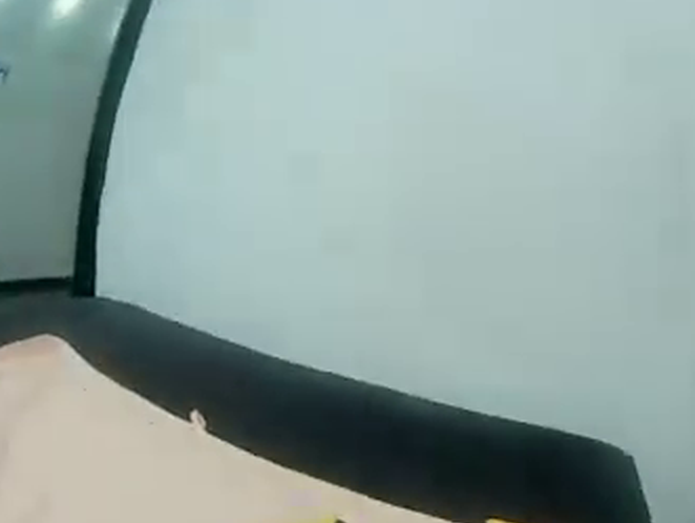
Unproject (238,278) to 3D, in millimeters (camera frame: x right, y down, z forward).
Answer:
(-207, 28, 824)

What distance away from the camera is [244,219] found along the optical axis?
814mm

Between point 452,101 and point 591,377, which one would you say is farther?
point 452,101

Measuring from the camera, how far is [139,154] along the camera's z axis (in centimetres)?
98.5

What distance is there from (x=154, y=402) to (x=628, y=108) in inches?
28.73

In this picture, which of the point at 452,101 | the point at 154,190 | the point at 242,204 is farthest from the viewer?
the point at 154,190

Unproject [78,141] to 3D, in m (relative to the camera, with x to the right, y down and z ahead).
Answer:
(-0.735, -0.341, 1.014)

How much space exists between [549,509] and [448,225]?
0.411 meters

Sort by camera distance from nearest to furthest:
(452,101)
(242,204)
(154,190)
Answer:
(452,101) → (242,204) → (154,190)

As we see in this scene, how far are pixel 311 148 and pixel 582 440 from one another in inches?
24.67

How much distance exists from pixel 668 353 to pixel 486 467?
12.06 inches

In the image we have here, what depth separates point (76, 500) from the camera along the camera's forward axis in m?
0.268

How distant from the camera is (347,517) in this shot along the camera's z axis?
318mm

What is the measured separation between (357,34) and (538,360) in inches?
23.94

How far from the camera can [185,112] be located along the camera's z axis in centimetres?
90.5

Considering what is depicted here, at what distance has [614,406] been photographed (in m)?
0.512

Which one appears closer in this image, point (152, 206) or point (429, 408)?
point (429, 408)

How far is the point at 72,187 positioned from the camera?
103.0cm

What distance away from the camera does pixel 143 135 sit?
97.9 cm

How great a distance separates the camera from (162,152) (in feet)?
3.081

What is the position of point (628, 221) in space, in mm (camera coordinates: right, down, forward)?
(369, -64, 505)

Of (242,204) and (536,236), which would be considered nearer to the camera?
(536,236)

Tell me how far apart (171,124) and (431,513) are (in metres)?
0.930
